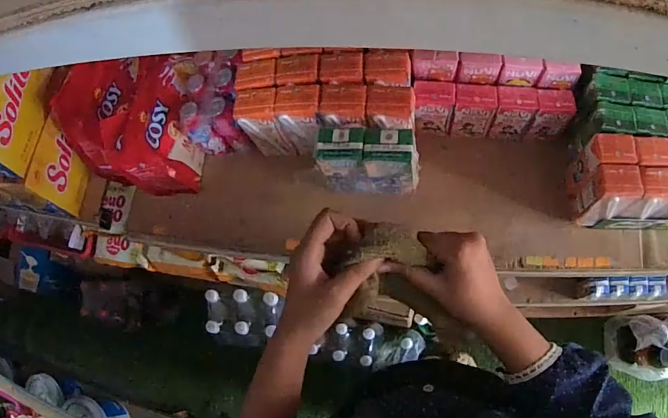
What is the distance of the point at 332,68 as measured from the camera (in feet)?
1.555

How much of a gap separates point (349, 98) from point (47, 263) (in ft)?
4.847

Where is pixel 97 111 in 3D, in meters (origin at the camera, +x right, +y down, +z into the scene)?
(-0.324, -0.122, 0.501)

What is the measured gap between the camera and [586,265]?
1.544 ft

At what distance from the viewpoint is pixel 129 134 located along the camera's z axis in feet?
1.670

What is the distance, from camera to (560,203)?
1.629 ft

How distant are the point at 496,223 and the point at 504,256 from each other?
0.046 m

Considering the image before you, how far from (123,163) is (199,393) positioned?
128.5cm

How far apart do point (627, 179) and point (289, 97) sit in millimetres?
382

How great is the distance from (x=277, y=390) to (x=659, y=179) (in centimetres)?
45.6

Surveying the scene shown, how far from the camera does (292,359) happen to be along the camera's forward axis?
1.254 ft

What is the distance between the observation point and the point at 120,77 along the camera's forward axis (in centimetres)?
54.9

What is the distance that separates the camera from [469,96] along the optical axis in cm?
46.7

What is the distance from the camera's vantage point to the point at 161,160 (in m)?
0.528

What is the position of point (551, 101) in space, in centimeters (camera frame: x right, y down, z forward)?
(25.8, -12.8, 45.4)

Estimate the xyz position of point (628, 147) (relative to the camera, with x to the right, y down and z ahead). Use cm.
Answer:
(31.8, -6.4, 38.3)

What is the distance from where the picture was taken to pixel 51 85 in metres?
0.500

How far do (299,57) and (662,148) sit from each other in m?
0.440
